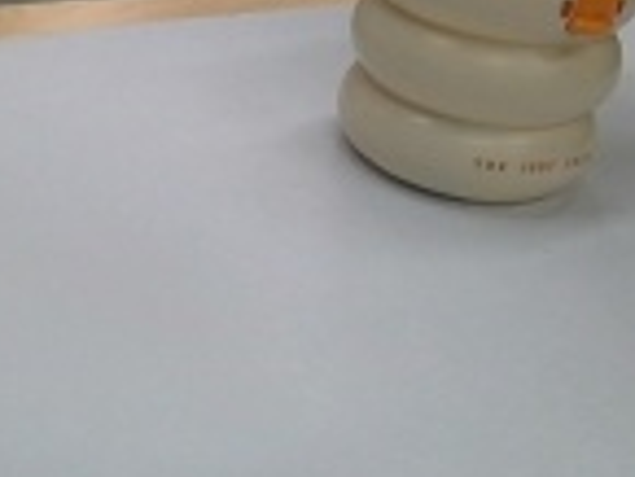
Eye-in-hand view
If you measured from the camera, would the spot at pixel (518, 409) or the spot at pixel (260, 172) be closer?
The spot at pixel (518, 409)

How long would a straight line from the spot at pixel (440, 24) to the cup at (483, 50) be? In m, please.
~0.018 meters

Say the depth of the cup at (483, 50). In m, please.
~0.340 meters

How far is the spot at pixel (260, 172) away from the spot at pixel (619, 98)? In m, please.
~0.215 meters

Give me the depth of the spot at pixel (475, 334). In m, please.
~0.305 meters

